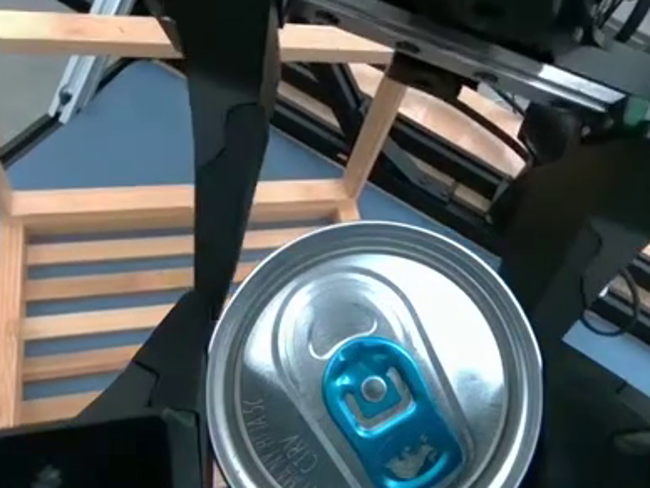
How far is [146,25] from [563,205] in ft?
0.737

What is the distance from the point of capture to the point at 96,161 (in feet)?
1.371

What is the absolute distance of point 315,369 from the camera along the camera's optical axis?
0.084m

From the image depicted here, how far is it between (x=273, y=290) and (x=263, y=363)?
0.011m

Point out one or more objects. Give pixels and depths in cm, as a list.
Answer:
- held can (372,384): 8.3 cm

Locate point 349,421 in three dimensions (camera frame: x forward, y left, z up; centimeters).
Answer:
(8.1, -0.4, -2.7)

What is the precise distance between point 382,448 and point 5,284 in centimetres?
32.9

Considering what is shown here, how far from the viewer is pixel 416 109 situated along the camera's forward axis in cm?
51.2

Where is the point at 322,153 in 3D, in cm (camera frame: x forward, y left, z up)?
(47.0, 0.2, 7.9)

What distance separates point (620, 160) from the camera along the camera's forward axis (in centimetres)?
12.3

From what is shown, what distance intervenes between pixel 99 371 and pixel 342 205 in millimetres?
208

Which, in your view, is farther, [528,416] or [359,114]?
[359,114]

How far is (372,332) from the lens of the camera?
0.086 m

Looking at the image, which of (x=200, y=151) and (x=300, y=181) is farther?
(x=300, y=181)

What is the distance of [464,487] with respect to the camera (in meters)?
0.081

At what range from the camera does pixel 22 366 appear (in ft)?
1.068

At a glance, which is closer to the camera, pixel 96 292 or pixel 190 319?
pixel 190 319

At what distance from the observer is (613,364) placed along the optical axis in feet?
1.396
